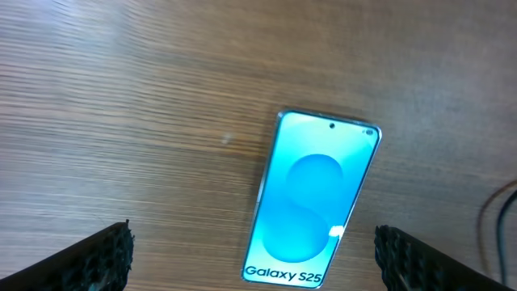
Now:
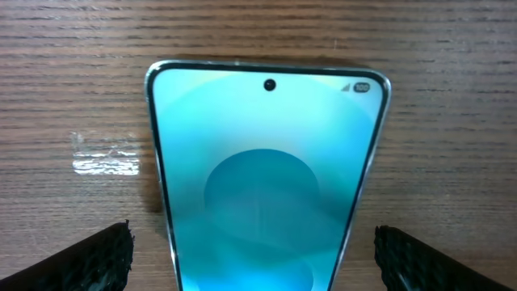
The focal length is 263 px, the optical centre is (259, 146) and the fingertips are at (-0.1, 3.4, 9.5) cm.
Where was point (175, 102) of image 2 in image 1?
[289, 128]
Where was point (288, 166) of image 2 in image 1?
[331, 166]
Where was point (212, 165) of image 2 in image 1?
[296, 160]
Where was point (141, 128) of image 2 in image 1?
[260, 137]
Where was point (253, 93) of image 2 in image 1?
[324, 128]
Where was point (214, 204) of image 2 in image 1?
[290, 180]
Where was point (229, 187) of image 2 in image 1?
[299, 174]
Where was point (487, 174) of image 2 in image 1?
[422, 185]
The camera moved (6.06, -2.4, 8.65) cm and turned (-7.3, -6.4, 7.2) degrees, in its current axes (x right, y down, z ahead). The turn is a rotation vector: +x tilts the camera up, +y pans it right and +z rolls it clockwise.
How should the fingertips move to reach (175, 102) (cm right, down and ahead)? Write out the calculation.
In image 1: (289, 128)
Lens distortion: small
Corrected for the turn = (289, 128) rotated by (7.3, 6.4, -7.2) degrees = (315, 88)
Shift in x = 315 - 175 = 140 px
Pixels from centre = 315 - 259 = 56 px
Depth = (focal length * move right - pixels from centre * move ahead) / shift = (263 * 6.06 - 56 * 8.65) / 140 = (1593.78 - 484.4) / 140 = 1109.38 / 140 = 7.9 cm
Right of the camera = (x - centre x) * depth / focal length = (175 - 259) * 7.9 / 263 = -2.5 cm
Down from the camera = (y - centre y) * depth / focal length = (102 - 146) * 7.9 / 263 = -1.3 cm
Offset = (right, down, depth) - fingertips = (-2.5, -1.3, 7.9) - (-0.1, 3.4, 9.5) = (-2.4, -4.7, -1.6) cm
Is that point where the fingertips would close? no
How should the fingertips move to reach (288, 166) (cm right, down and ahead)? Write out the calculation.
In image 1: (331, 166)
Lens distortion: small
Corrected for the turn = (331, 166) rotated by (7.3, 6.4, -7.2) degrees = (364, 121)
Shift in x = 364 - 288 = 76 px
Pixels from centre = 364 - 259 = 105 px
Depth = (focal length * move right - pixels from centre * move ahead) / shift = (263 * 6.06 - 105 * 8.65) / 76 = (1593.78 - 908.25) / 76 = 685.53 / 76 = 9.0 cm
Right of the camera = (x - centre x) * depth / focal length = (288 - 259) * 9.0 / 263 = 1.0 cm
Down from the camera = (y - centre y) * depth / focal length = (166 - 146) * 9.0 / 263 = 0.7 cm
Offset = (right, down, depth) - fingertips = (1.0, 0.7, 9.0) - (-0.1, 3.4, 9.5) = (1.1, -2.7, -0.5) cm
Is that point where the fingertips would close? no
